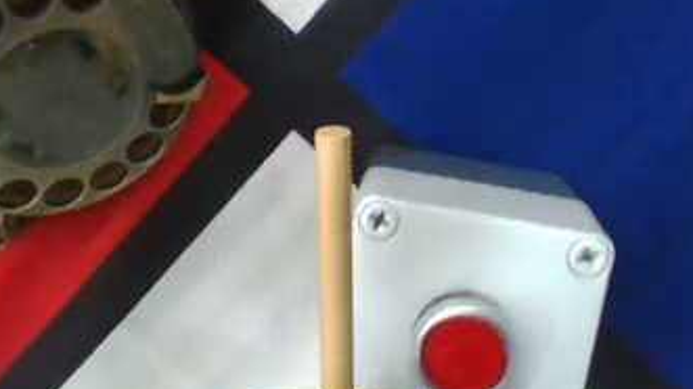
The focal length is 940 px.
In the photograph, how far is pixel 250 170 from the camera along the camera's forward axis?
1.154ft

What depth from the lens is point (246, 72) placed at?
0.343 m

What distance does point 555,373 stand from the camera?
275 mm

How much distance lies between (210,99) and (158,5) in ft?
0.281

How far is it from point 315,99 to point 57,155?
10.3 cm

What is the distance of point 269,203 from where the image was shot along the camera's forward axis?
35.4 cm

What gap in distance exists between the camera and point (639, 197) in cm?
34.3

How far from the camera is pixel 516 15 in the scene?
1.085ft

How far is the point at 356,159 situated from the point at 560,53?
82 millimetres

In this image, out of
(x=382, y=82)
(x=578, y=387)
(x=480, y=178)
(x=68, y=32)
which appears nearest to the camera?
(x=68, y=32)

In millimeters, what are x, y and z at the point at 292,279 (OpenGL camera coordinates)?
(-21, -32, -360)

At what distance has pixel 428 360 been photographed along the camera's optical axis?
26.3 centimetres

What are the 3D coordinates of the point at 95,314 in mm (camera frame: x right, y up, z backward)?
(-97, -46, -370)

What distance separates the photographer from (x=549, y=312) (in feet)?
0.892

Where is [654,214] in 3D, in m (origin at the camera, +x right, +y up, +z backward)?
(0.112, -0.007, -0.345)

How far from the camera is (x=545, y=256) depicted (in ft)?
0.882

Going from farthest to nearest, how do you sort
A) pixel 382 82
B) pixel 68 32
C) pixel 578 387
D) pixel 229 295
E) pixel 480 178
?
pixel 229 295
pixel 382 82
pixel 480 178
pixel 578 387
pixel 68 32

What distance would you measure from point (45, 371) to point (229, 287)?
8.2 cm

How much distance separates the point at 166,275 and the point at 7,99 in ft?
0.407

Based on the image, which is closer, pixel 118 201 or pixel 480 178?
pixel 480 178

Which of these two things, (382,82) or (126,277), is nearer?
(382,82)

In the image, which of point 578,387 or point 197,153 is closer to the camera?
point 578,387

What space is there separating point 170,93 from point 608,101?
15.6cm
